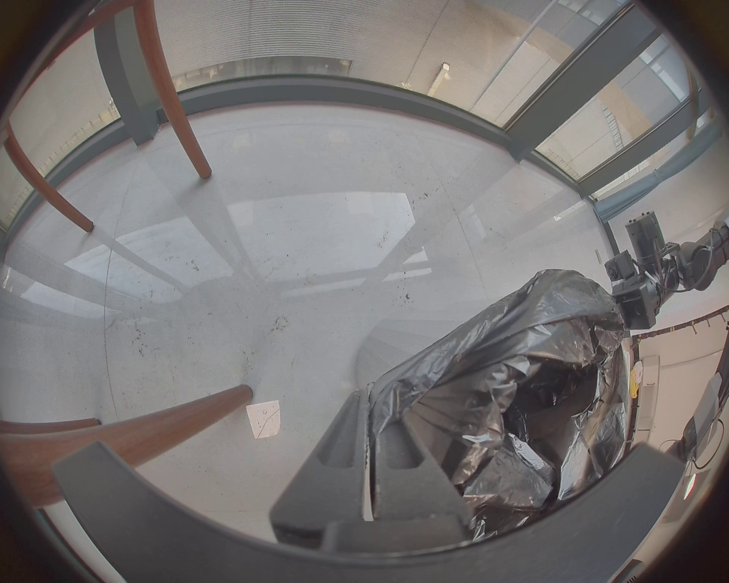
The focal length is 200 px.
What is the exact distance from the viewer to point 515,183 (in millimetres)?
627

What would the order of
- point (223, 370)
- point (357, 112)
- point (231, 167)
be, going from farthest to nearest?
point (357, 112) → point (231, 167) → point (223, 370)

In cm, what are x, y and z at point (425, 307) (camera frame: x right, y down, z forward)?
(11.5, 3.0, 36.4)

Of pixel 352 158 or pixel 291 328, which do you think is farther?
pixel 352 158

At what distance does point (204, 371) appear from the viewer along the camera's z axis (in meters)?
0.236

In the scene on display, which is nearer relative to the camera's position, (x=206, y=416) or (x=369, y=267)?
(x=206, y=416)

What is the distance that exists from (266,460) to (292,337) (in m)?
0.202

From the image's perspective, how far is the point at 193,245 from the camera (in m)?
0.276

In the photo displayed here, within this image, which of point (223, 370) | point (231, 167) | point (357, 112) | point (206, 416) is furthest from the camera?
point (357, 112)

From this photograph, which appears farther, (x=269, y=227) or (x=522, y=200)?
(x=522, y=200)

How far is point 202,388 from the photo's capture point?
0.748 feet

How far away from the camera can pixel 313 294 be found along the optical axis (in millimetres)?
312

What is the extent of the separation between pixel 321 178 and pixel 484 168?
1.966ft

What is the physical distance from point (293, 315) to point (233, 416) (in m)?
0.183

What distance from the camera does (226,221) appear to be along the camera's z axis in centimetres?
30.3

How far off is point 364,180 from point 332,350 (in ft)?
1.168

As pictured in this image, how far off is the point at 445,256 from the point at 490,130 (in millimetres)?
783

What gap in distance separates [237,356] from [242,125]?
55.4cm

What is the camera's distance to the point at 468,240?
0.438 metres

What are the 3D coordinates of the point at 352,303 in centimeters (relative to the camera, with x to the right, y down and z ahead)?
(-1.9, 1.9, 32.5)

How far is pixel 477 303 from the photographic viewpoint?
400mm

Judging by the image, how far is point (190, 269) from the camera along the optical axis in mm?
266

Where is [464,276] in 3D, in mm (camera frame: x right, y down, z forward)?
(223, -33, 408)
